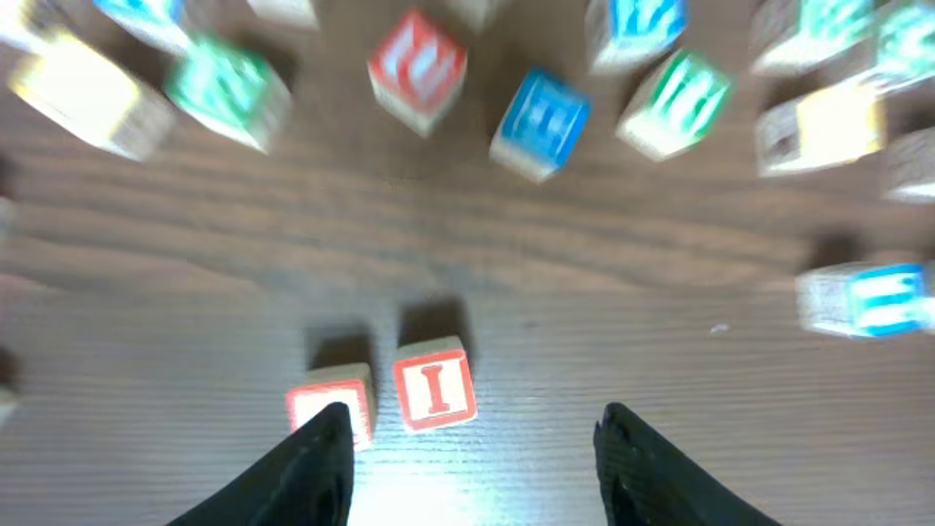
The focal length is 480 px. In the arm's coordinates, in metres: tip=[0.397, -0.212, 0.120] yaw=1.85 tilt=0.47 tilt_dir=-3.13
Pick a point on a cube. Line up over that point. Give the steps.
Cube: at (430, 367)
Where the gripper would land: (431, 334)
Gap right in the image ~ -0.003 m
Gap up in the image ~ -0.010 m
Image right, in the arm's axes = (cos(yaw), sin(yaw)) = (cos(1.85), sin(1.85)) = (-0.276, 0.961)
Image up, in the arm's axes = (-sin(yaw), cos(yaw)) = (-0.961, -0.276)
Move = gap right * image right + gap up * image up = -0.003 * (-0.276, 0.961) + (-0.010) * (-0.961, -0.276) = (0.010, 0.000) m
Goal = tip + move = (0.397, -0.212) + (0.010, 0.000) = (0.407, -0.212) m
Length of the move = sqrt(0.010**2 + 0.000**2) = 0.010 m
Already lined up (within 0.02 m)? 0.010 < 0.02, so yes
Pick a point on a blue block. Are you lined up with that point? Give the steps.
Blue block: at (550, 111)
Where the gripper would land: (431, 334)
Gap right in the image ~ 0.046 m
Gap up in the image ~ 0.097 m
Image right, in the arm's axes = (cos(yaw), sin(yaw)) = (cos(1.85), sin(1.85)) = (-0.276, 0.961)
Image up, in the arm's axes = (-sin(yaw), cos(yaw)) = (-0.961, -0.276)
Move = gap right * image right + gap up * image up = 0.046 * (-0.276, 0.961) + 0.097 * (-0.961, -0.276) = (-0.106, 0.017) m
Goal = tip + move = (0.397, -0.212) + (-0.106, 0.017) = (0.291, -0.195) m
Length of the move = sqrt((-0.106)**2 + 0.017**2) = 0.107 m
Lined up (within 0.02 m)? 0.107 >= 0.02, so no
